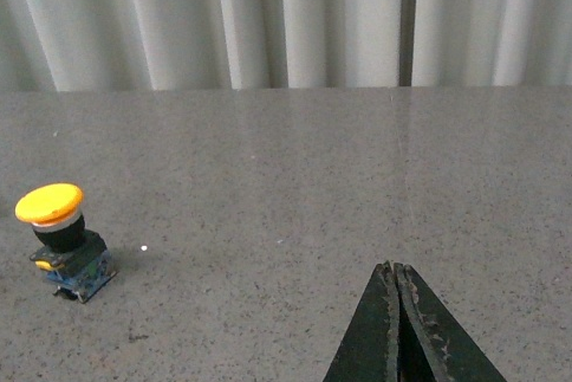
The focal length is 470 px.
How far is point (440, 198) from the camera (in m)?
0.427
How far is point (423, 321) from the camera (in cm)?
7.8
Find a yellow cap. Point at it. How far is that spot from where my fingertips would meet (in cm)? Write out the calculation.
Where the fingertips would meet: pixel (375, 278), depth ≈ 10.0 cm
Yellow cap: pixel (47, 205), depth ≈ 29.4 cm
Forward = object depth − fingertip depth = 29.4 − 10.0 = 19.4 cm
Right of the fingertips ≈ -19.1 cm
Down from the fingertips ≈ -0.2 cm
Total distance = √(forward² + right² + down²) = √(19.4² + (-19.1)² + (-0.2)²) = 27.2 cm
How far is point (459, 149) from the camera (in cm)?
50.5
